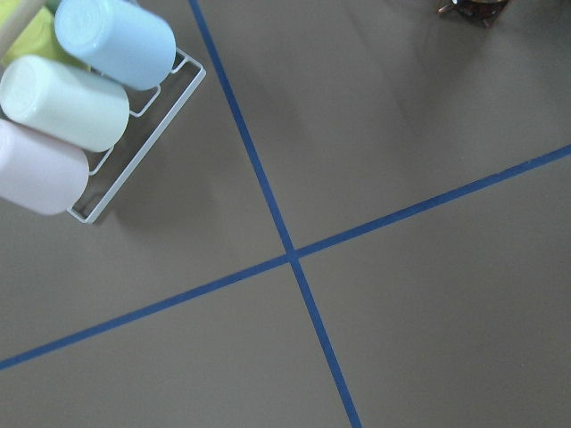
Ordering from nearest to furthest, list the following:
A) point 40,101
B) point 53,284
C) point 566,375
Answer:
1. point 40,101
2. point 566,375
3. point 53,284

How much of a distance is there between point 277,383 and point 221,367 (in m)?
0.058

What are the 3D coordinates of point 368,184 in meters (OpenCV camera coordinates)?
(0.082, -0.032, 0.417)

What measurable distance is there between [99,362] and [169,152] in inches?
9.11

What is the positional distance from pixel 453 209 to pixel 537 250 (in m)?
0.089

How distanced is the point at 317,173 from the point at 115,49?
217 mm

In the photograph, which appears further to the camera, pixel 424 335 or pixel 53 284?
pixel 53 284

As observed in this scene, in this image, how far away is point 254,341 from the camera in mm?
421

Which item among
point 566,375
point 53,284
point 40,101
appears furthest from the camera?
point 53,284

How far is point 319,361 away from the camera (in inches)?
16.36

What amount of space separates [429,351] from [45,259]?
407mm

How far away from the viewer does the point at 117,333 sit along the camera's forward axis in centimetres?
43.2

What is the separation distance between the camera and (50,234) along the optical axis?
0.440 meters

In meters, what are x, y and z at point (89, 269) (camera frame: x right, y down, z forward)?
(-0.206, 0.056, 0.436)

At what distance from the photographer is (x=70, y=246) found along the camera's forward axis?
1.436ft

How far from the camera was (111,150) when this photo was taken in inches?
17.25

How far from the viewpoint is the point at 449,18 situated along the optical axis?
0.415 metres

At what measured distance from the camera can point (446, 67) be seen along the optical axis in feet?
1.358

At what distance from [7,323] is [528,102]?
1.909 ft

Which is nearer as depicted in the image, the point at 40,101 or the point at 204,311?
the point at 40,101

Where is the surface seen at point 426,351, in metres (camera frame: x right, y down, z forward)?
(0.139, 0.133, 0.408)

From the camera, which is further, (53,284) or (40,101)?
(53,284)

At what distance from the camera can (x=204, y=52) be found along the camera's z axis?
1.421ft
